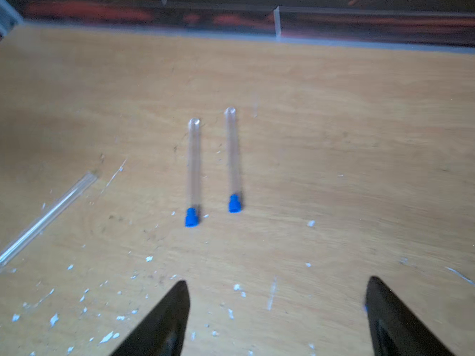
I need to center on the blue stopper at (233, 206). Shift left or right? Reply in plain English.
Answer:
The side of the gripper that the blue stopper at (233, 206) is on is the left.
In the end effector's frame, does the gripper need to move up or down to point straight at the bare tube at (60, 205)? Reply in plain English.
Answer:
In the end effector's frame, the vertical direction toward the bare tube at (60, 205) is down.
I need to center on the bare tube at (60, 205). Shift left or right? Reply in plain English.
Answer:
The side of the gripper that the bare tube at (60, 205) is on is the left.
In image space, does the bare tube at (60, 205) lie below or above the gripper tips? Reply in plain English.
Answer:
In the photo, the bare tube at (60, 205) is above the gripper tips.
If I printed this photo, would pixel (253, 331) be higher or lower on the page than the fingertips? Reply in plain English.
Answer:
In the photo, pixel (253, 331) appears lower than the fingertips.
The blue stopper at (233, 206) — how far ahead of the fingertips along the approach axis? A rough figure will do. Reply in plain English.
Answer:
The approach depth from the fingertips to the blue stopper at (233, 206) is about 0.19 metres.
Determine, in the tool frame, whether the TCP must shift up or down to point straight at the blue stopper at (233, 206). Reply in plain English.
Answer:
In the end effector's frame, the vertical direction toward the blue stopper at (233, 206) is down.
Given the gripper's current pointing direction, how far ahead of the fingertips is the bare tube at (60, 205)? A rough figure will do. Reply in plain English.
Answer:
The approach-axis offset between the TCP and the bare tube at (60, 205) is 0.22 metres.
